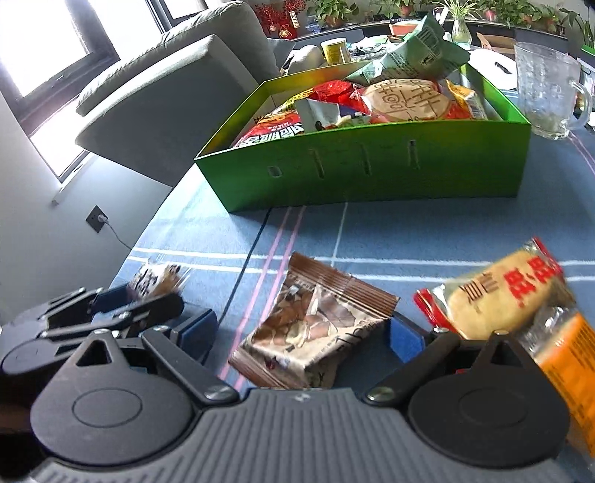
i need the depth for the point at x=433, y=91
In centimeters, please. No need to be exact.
It's 19 centimeters away.
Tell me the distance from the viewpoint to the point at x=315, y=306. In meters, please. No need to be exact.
The depth is 0.13 meters.
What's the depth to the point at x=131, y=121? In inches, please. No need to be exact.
21 inches.
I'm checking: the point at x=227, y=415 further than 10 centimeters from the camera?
No.
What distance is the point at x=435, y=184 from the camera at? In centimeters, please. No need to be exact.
19 centimeters, roughly.
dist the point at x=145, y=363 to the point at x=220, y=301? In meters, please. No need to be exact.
Straight line: 0.13 meters.
